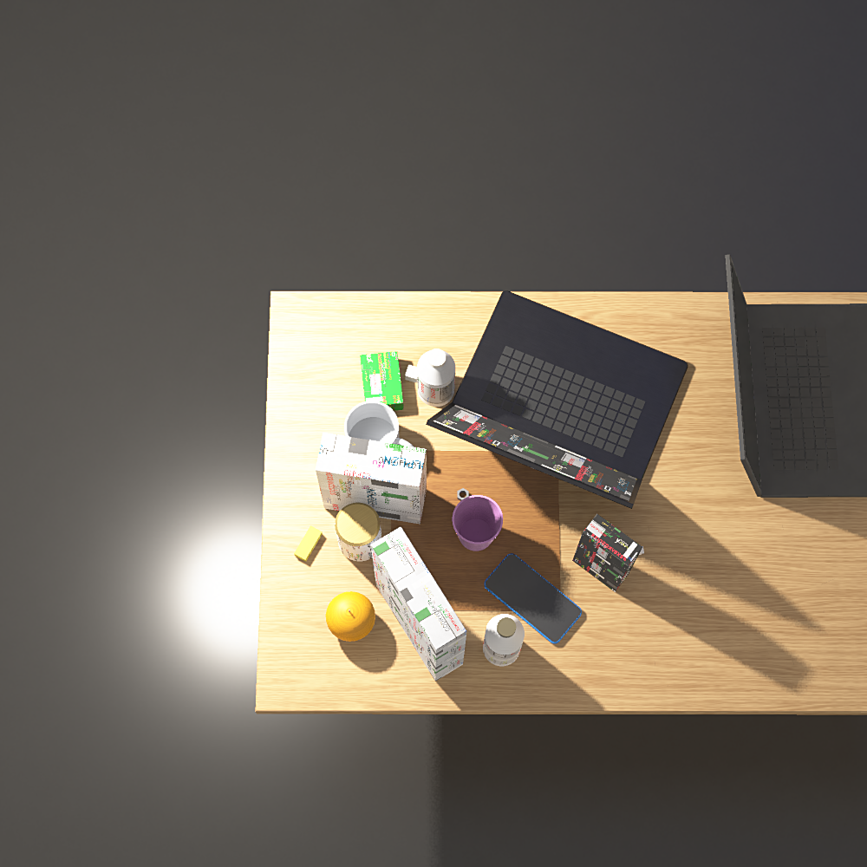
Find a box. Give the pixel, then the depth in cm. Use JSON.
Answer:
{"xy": [419, 603], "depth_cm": 232.6}

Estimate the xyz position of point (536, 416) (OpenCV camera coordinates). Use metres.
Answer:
(0.178, -0.029, 2.701)

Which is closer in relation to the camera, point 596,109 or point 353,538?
point 353,538

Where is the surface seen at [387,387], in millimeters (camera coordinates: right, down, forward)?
(-80, -79, 2692)

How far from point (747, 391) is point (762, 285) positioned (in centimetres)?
110.8

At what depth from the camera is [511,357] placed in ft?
8.981

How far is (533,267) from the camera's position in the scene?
12.037 ft

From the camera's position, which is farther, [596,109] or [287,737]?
[596,109]

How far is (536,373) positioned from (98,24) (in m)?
1.782

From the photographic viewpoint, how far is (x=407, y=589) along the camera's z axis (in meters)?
2.332

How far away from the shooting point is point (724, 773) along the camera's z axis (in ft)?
10.811

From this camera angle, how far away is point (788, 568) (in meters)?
2.630

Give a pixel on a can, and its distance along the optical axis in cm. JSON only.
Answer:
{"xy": [357, 531], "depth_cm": 253.4}

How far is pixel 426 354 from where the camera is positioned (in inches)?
103.49

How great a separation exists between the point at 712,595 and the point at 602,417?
35.7 centimetres

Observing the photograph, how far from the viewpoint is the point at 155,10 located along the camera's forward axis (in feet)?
12.761

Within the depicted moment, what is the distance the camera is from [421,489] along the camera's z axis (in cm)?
252.0

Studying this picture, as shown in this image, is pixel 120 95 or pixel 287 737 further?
pixel 120 95

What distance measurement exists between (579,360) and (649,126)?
1252 mm
